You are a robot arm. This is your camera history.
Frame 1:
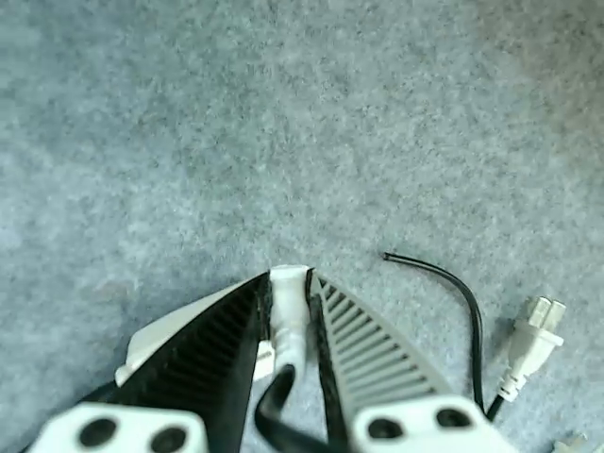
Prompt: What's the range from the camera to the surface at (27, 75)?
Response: 13.1 centimetres.

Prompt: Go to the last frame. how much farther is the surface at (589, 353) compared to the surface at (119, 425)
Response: 19.6 centimetres.

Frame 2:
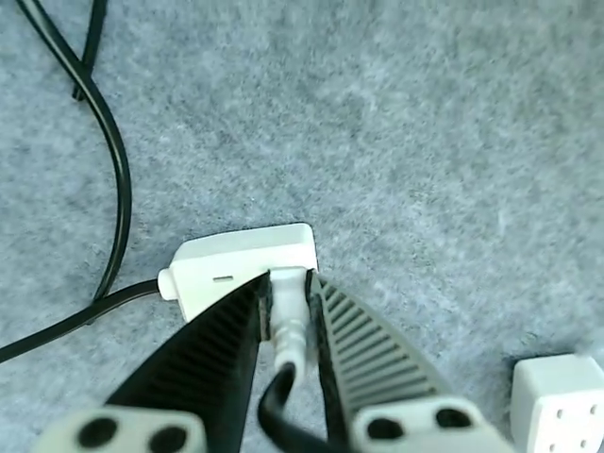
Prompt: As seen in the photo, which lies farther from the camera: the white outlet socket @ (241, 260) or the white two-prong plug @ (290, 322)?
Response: The white outlet socket.

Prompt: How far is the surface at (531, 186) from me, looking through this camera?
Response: 14.3 centimetres.

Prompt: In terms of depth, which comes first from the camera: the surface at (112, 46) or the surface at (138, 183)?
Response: The surface at (112, 46).

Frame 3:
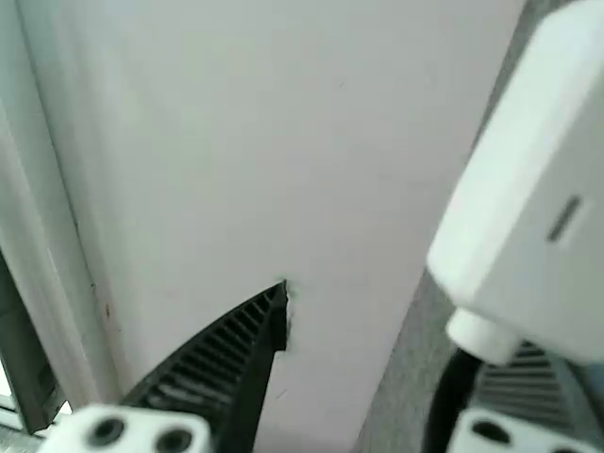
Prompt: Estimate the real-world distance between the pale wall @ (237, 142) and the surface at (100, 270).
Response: 17.0 centimetres.

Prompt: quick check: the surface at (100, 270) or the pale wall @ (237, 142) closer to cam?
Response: The pale wall @ (237, 142).

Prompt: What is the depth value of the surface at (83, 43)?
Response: 23.7 centimetres.

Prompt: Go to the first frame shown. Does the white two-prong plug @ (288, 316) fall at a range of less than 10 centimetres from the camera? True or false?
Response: False.

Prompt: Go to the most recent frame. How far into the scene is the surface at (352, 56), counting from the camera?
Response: 21.5 centimetres.

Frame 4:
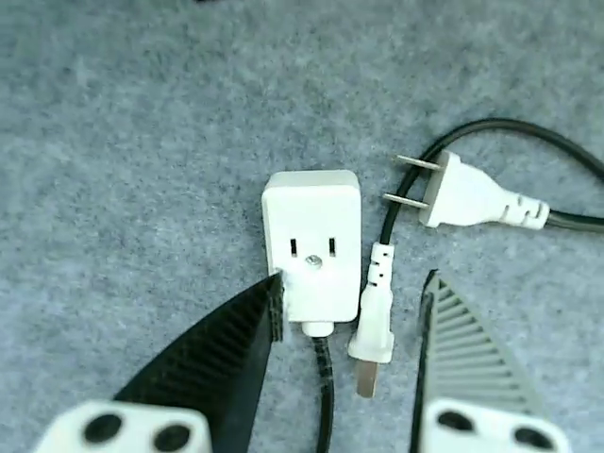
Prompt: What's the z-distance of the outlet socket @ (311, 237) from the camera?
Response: 14.0 centimetres.

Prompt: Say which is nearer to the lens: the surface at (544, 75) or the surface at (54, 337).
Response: The surface at (544, 75).

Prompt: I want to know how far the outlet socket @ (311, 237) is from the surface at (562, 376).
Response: 11.8 centimetres.

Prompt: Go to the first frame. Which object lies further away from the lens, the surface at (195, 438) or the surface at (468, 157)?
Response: The surface at (468, 157).

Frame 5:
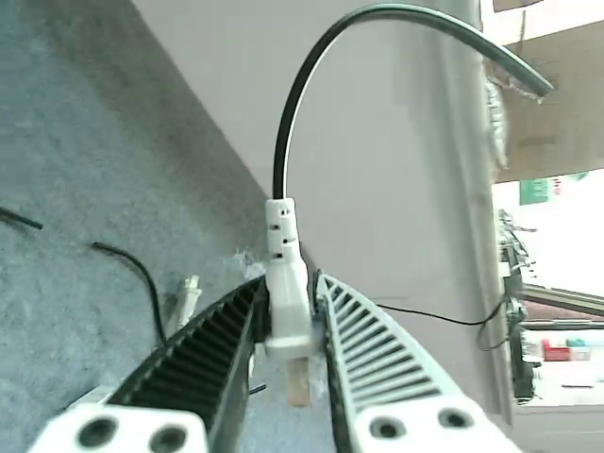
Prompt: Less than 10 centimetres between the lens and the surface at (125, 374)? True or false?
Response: False.

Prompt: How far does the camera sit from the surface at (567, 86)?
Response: 40.1 centimetres.

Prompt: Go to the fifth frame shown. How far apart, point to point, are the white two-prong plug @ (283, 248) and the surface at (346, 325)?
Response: 3.0 centimetres.

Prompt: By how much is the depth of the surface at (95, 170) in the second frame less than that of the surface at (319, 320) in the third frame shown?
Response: 19.3 centimetres.

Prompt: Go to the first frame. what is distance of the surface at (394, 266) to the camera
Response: 20.1 centimetres.

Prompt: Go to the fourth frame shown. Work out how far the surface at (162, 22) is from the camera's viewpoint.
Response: 14.1 centimetres.

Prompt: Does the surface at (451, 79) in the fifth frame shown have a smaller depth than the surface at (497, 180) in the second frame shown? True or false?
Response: False.

